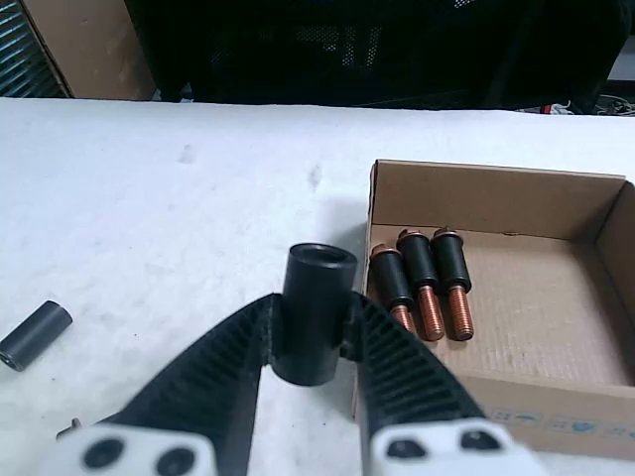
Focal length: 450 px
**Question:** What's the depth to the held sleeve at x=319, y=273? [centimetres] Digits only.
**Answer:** 12.4

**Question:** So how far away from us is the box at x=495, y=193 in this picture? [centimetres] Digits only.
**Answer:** 27.8

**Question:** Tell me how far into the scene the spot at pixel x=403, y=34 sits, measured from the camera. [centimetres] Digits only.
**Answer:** 54.1

